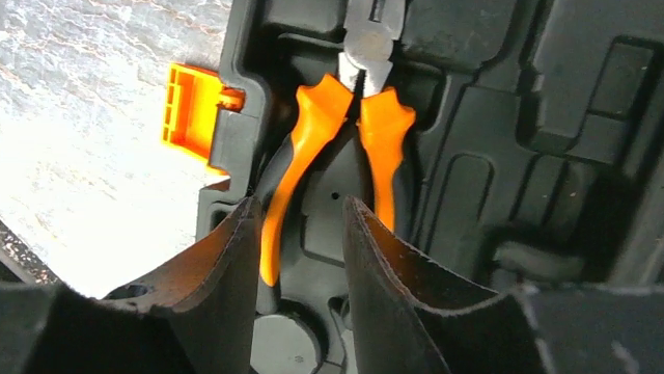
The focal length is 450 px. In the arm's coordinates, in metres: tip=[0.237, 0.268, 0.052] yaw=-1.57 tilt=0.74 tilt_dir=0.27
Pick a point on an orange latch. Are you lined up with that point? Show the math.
Orange latch: pixel (199, 95)
Where the gripper would land, going straight down: (315, 191)
Offset right in the image ~ -0.056 m
Offset up in the image ~ 0.035 m
Image right, in the arm's axes = (cos(yaw), sin(yaw)) = (cos(-1.57), sin(-1.57)) = (0.001, -1.000)
Image up, in the arm's axes = (-sin(yaw), cos(yaw)) = (1.000, 0.001)
Move = offset right * image right + offset up * image up = -0.056 * (0.001, -1.000) + 0.035 * (1.000, 0.001) = (0.035, 0.056) m
Goal = tip + move = (0.237, 0.268) + (0.035, 0.056) = (0.272, 0.324) m
Distance to move = sqrt(0.035**2 + 0.056**2) = 0.066 m
Lined up (within 0.02 m)? 0.066 >= 0.02, so no
